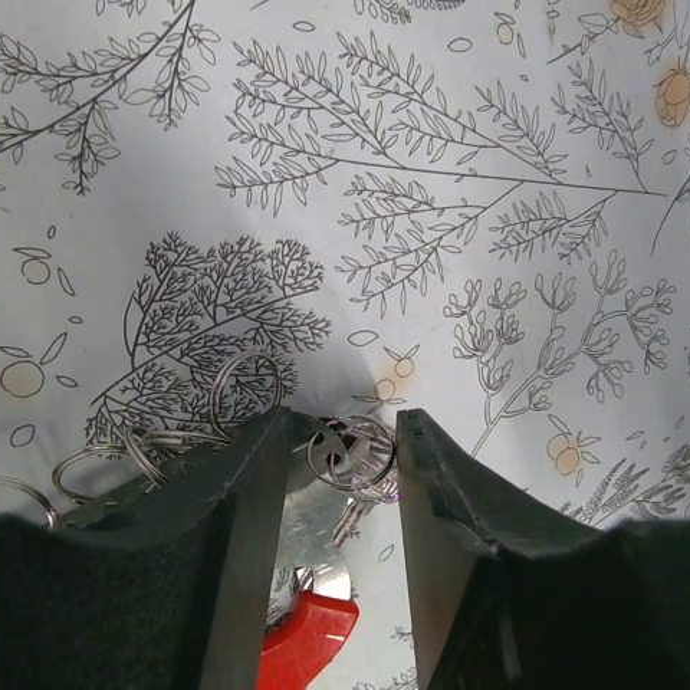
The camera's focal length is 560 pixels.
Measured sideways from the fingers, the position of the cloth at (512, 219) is 5 cm to the right.
